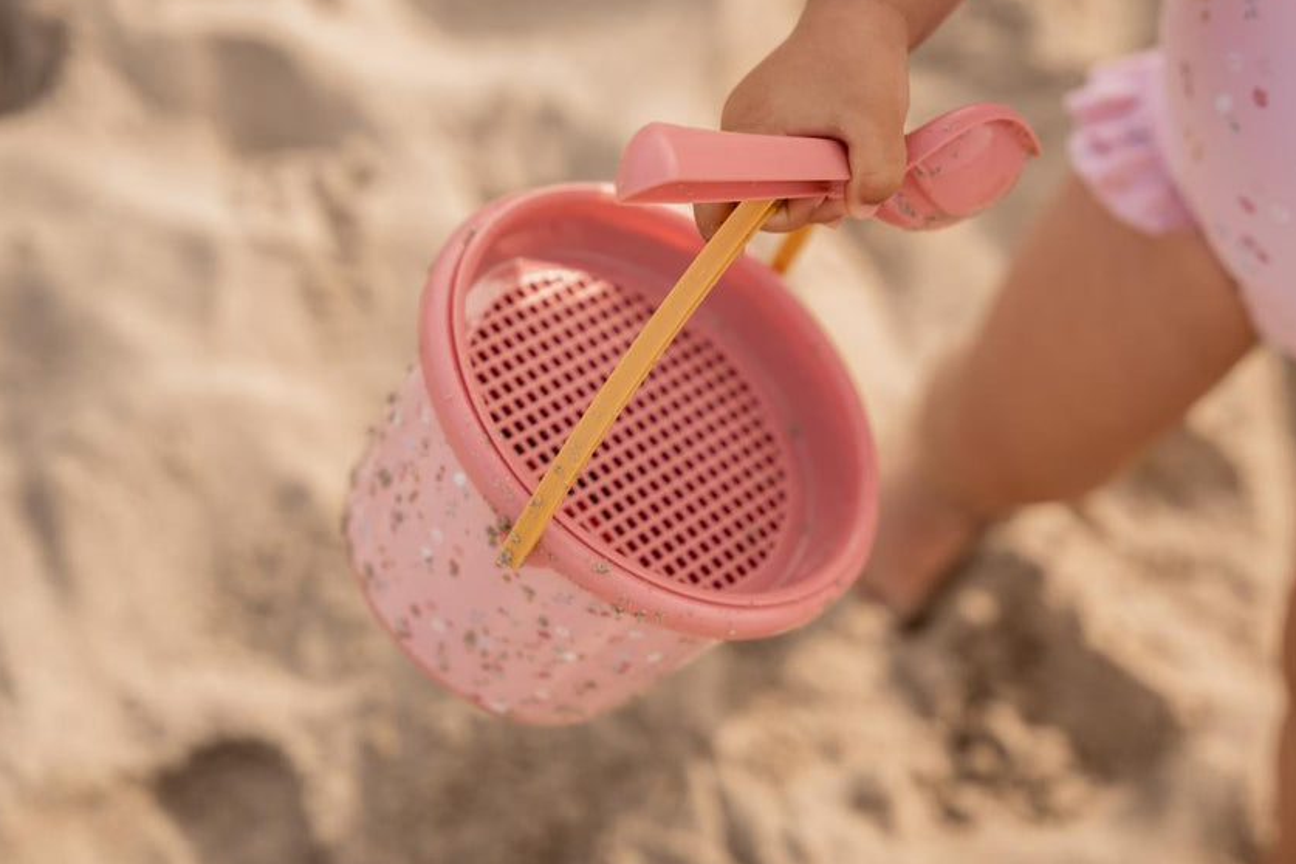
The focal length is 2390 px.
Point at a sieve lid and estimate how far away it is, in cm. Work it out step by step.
Pixel: (567, 530)
Edge pixels: (452, 236), (815, 612)
Apparent span = √((815 - 452)² + (612 - 236)²) = 523 px
Actual span ≈ 16.5 cm
Distance from the camera = focal length · actual span / apparent span = 2390 · 16.5 / 523 = 75.4 cm
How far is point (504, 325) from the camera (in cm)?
82.0
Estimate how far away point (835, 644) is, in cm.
108.2
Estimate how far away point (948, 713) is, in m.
1.071
